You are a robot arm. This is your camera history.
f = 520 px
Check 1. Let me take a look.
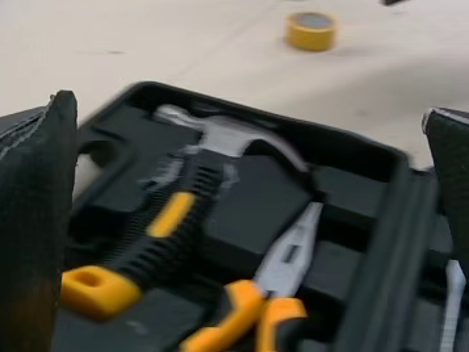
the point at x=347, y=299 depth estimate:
0.222 m
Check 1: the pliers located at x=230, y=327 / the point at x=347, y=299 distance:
0.052 m
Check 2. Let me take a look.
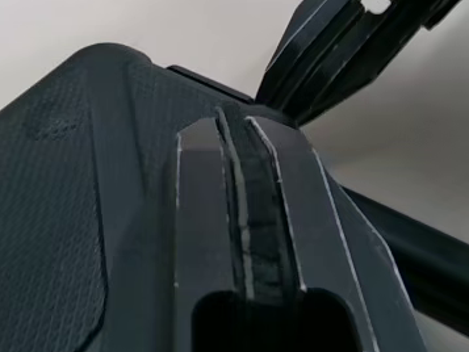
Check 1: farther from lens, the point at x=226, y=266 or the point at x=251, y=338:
the point at x=226, y=266
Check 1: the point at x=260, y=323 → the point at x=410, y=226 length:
0.095 m
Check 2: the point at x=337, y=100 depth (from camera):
0.166 m
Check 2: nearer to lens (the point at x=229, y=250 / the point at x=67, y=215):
the point at x=229, y=250
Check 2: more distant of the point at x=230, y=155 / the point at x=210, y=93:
the point at x=210, y=93
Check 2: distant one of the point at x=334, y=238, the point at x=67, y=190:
the point at x=67, y=190
